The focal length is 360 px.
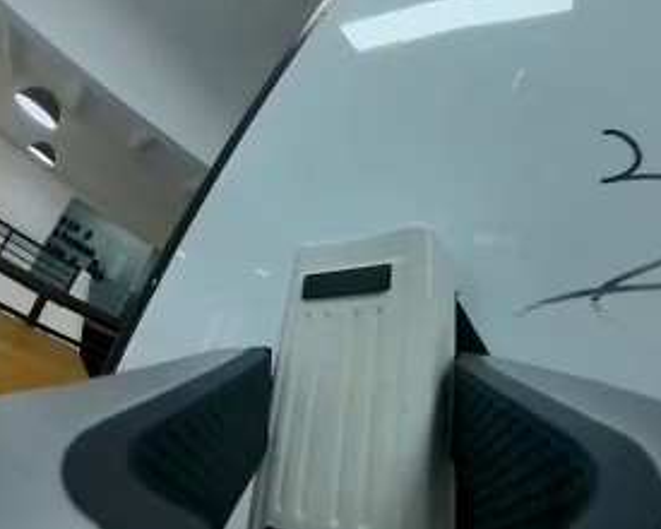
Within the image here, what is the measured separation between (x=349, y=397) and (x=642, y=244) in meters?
0.100

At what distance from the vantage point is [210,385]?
0.264 feet

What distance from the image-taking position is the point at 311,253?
113 millimetres

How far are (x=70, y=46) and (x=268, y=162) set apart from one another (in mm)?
2204

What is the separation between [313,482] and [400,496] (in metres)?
0.022

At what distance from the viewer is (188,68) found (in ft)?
6.729

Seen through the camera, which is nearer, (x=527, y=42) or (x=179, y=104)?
(x=527, y=42)

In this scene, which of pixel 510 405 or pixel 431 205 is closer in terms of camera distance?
pixel 510 405

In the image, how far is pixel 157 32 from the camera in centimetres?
185.8

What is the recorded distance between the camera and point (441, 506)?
3.30 inches

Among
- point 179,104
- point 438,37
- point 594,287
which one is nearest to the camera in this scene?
point 594,287

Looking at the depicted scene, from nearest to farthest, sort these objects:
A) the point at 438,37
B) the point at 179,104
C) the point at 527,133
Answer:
the point at 527,133, the point at 438,37, the point at 179,104

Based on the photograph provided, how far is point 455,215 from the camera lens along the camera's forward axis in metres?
0.145

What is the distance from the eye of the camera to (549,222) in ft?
0.385

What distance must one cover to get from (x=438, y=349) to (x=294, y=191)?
0.510ft

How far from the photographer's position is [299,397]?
0.336ft

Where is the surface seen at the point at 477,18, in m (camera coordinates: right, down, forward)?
(0.098, -0.162, 0.194)

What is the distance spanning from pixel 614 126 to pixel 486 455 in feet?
0.413

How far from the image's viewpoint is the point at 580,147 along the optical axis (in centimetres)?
11.8

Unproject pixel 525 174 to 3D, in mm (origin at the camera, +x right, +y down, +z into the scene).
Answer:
(78, -34, 130)

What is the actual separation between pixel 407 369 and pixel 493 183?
89mm

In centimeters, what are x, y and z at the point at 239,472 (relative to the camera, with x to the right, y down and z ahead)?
(-2.3, 5.3, 9.0)
